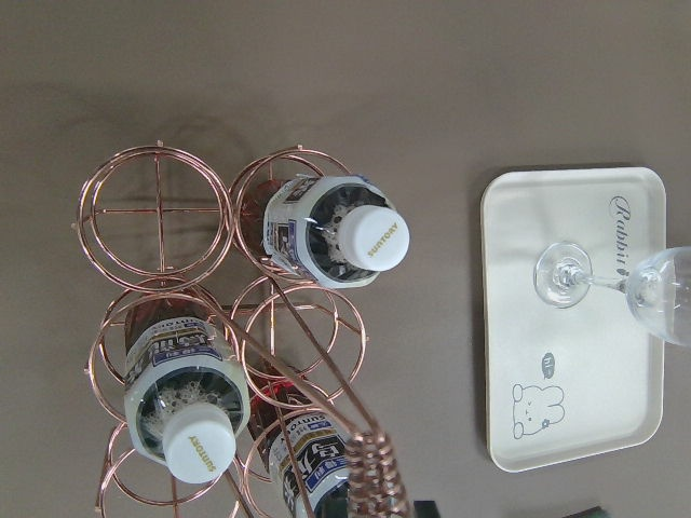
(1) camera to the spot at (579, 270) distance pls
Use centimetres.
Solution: Approx. 50.8 cm
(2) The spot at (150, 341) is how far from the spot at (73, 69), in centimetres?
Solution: Approx. 23.6 cm
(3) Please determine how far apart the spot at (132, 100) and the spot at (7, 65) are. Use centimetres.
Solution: Approx. 9.0 cm
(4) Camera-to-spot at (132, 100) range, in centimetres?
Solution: Approx. 40.1 cm
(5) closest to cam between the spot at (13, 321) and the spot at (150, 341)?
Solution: The spot at (150, 341)
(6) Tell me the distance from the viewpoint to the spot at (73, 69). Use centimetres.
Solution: Approx. 38.8 cm
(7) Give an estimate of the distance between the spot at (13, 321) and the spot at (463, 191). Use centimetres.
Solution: Approx. 40.3 cm
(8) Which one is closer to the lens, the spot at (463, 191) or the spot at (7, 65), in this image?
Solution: The spot at (7, 65)
